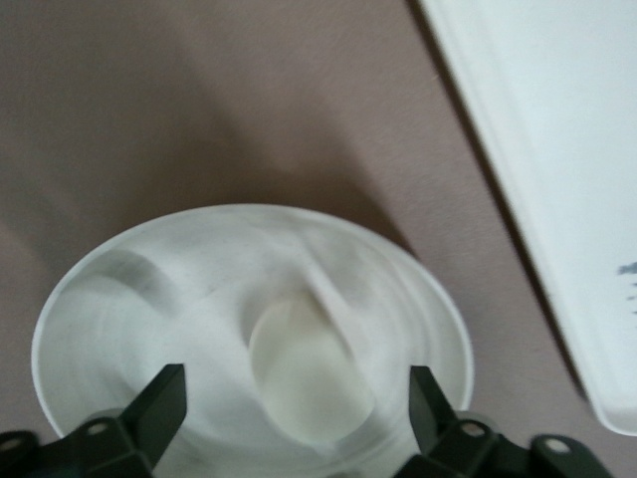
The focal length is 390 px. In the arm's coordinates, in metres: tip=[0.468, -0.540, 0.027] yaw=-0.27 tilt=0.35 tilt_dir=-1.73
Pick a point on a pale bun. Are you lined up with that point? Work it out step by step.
Pale bun: at (304, 369)
Where the gripper would land: (297, 379)
Error right in the picture: about 0.004 m
Error up in the picture: about 0.002 m
Picture right, in the arm's axes = (cos(yaw), sin(yaw)) = (cos(-0.27), sin(-0.27)) = (0.964, -0.267)
Picture up, in the arm's axes = (-sin(yaw), cos(yaw)) = (0.267, 0.964)
Move = error right * picture right + error up * picture up = 0.004 * (0.964, -0.267) + 0.002 * (0.267, 0.964) = (0.004, 0.001) m
New position = tip + move = (0.468, -0.540) + (0.004, 0.001) = (0.472, -0.539) m
Distance to move = sqrt(0.004^2 + 0.001^2) = 0.004 m
Lined up (within 0.02 m)? 0.004 < 0.02, so yes
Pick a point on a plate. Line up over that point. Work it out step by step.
Plate: at (120, 300)
Where the gripper would land: (297, 379)
Error right in the picture: about -0.077 m
Error up in the picture: about 0.032 m
Picture right, in the arm's axes = (cos(yaw), sin(yaw)) = (cos(-0.27), sin(-0.27)) = (0.964, -0.267)
Picture up, in the arm's axes = (-sin(yaw), cos(yaw)) = (0.267, 0.964)
Move = error right * picture right + error up * picture up = -0.077 * (0.964, -0.267) + 0.032 * (0.267, 0.964) = (-0.066, 0.051) m
New position = tip + move = (0.468, -0.540) + (-0.066, 0.051) = (0.402, -0.489) m
Distance to move = sqrt((-0.066)^2 + 0.051^2) = 0.083 m
Already lined up (within 0.02 m)? 0.083 >= 0.02, so no
